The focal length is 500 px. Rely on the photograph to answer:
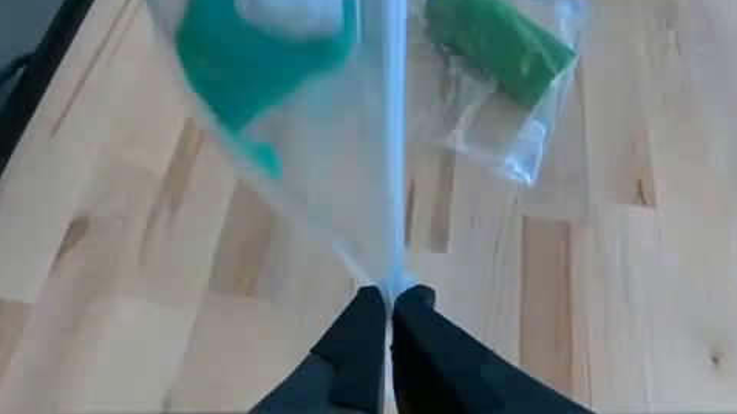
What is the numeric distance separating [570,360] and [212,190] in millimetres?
225

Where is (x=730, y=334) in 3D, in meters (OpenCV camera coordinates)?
(0.205, 0.073, 0.291)

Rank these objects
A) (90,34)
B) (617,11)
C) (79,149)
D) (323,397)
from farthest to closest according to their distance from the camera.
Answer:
(617,11)
(90,34)
(79,149)
(323,397)

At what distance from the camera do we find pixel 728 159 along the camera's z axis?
0.35 metres

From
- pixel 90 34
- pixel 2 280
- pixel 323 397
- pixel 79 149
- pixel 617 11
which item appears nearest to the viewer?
pixel 323 397

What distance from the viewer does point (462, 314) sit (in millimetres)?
280

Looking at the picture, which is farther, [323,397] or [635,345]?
[635,345]

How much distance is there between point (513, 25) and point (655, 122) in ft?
0.41

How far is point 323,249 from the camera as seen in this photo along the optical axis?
288mm

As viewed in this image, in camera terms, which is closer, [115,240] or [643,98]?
[115,240]

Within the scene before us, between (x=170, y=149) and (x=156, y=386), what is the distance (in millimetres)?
143

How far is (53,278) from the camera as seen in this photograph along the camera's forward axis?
0.865ft

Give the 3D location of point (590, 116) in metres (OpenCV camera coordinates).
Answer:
(0.152, -0.062, 0.353)

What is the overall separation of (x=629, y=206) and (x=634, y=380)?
0.357ft

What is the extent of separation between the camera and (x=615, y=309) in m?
0.29

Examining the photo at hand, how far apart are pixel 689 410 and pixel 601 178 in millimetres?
142

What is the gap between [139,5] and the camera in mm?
358

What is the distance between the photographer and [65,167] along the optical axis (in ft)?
0.96

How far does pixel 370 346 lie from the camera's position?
77 millimetres

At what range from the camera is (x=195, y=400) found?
0.24m

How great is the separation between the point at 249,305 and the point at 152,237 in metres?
0.07

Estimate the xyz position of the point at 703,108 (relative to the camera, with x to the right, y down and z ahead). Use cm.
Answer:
(23.5, -6.9, 36.6)

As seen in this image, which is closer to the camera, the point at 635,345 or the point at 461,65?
the point at 635,345
